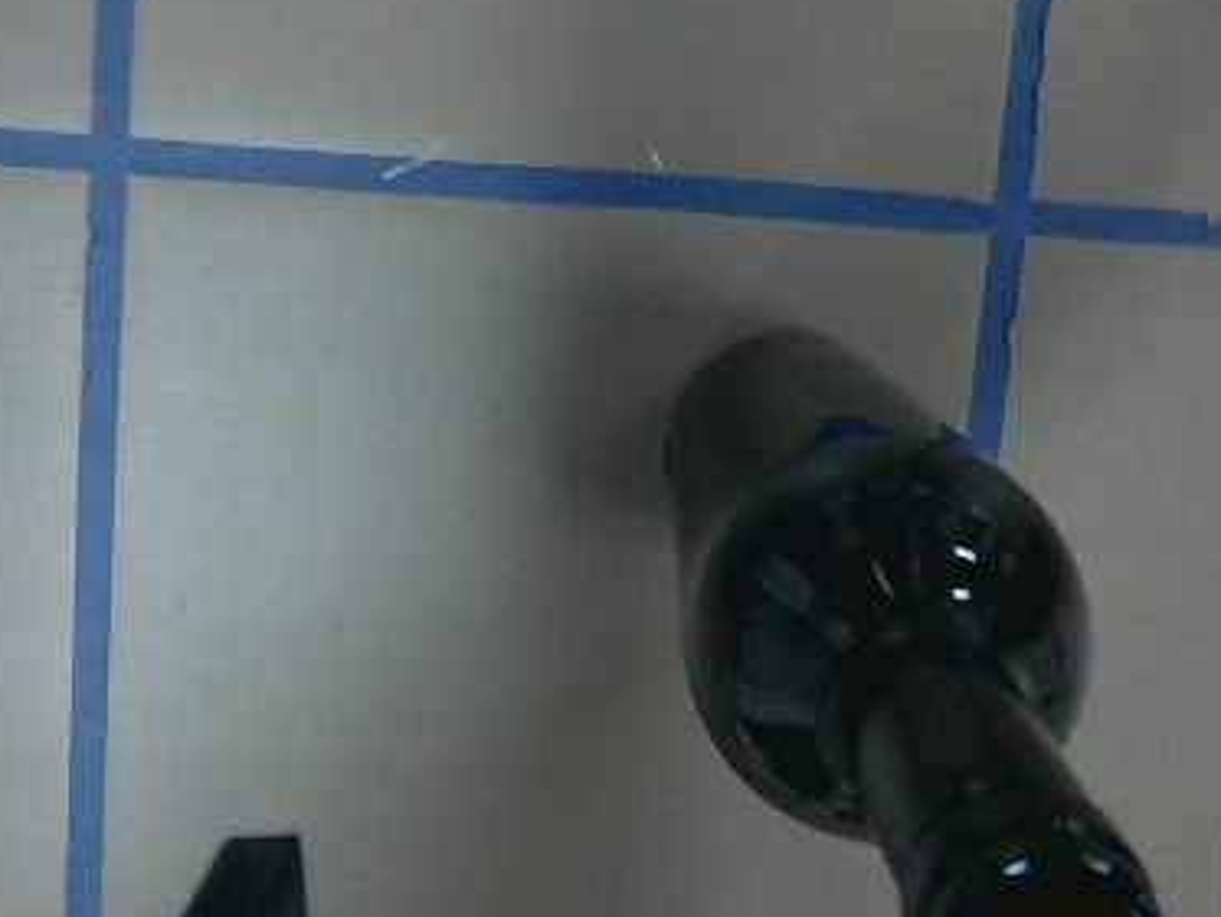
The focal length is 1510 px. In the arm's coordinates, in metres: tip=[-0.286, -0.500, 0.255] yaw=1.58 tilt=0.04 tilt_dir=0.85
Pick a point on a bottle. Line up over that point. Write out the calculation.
Bottle: at (882, 614)
Where the gripper would land: (689, 553)
Gap right in the image ~ 0.029 m
Gap up in the image ~ 0.000 m
Image right, in the arm's axes = (cos(yaw), sin(yaw)) = (cos(1.58), sin(1.58)) = (-0.009, 1.000)
Image up, in the arm's axes = (-sin(yaw), cos(yaw)) = (-1.000, -0.009)
Move = gap right * image right + gap up * image up = 0.029 * (-0.009, 1.000) + 0.000 * (-1.000, -0.009) = (0.000, 0.029) m
New position = tip + move = (-0.286, -0.500) + (0.000, 0.029) = (-0.286, -0.471) m
Length of the move = sqrt(0.000**2 + 0.029**2) = 0.029 m
Already lined up (within 0.02 m)? 0.029 >= 0.02, so no
